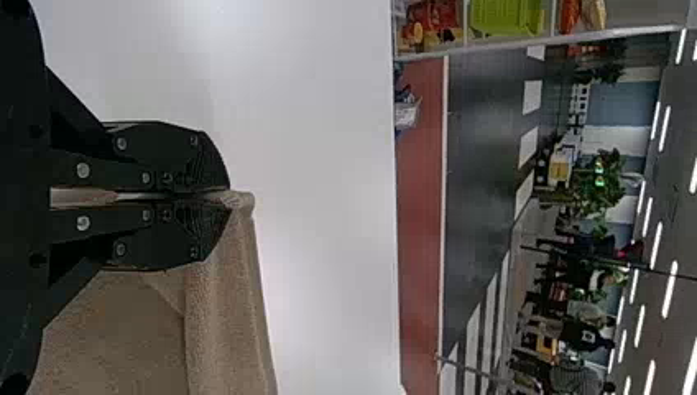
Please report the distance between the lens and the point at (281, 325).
Looks like 0.397 meters.
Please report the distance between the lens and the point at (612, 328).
Looks like 9.160 meters.
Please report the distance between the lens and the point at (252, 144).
Looks like 0.334 meters.
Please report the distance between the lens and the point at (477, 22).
Looks like 1.243 meters.
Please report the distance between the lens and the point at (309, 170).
Looks like 0.406 meters.
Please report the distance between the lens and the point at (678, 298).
Looks like 6.189 meters.
